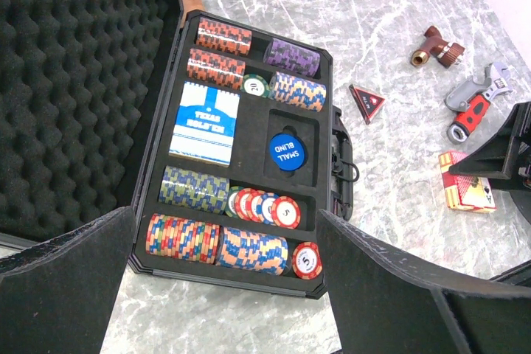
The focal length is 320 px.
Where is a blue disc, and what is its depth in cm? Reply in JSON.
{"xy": [286, 147], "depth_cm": 39.8}
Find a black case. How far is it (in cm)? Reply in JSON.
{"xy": [51, 25], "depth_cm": 24.2}
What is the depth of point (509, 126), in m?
0.425
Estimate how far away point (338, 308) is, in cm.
11.7
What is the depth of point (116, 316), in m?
0.324
